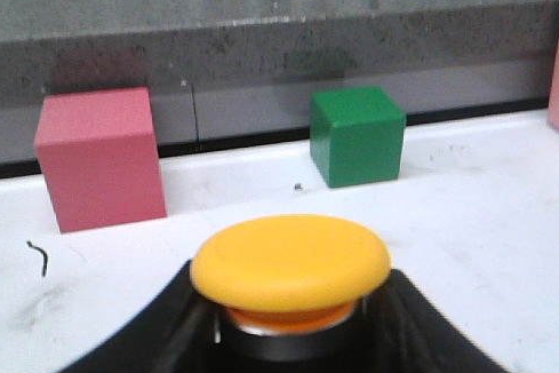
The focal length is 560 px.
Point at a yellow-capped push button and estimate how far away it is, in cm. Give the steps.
Pixel: (296, 262)
Opposite edges: (192, 264), (389, 264)
Size in pixels = 389 − 192 = 197 px
True size ≈ 3.8 cm
Depth = focal length × true size / size in pixels = 560 × 3.8 / 197 = 10.8 cm
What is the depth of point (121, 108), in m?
0.324
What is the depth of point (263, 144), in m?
0.414
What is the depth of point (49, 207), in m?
0.342
